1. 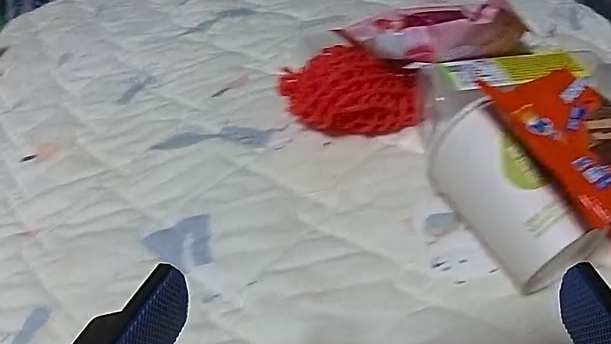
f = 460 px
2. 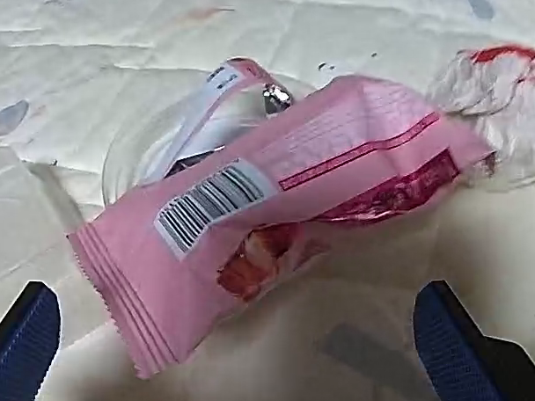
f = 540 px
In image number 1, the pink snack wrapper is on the right.
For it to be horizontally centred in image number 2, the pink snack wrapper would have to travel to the right.
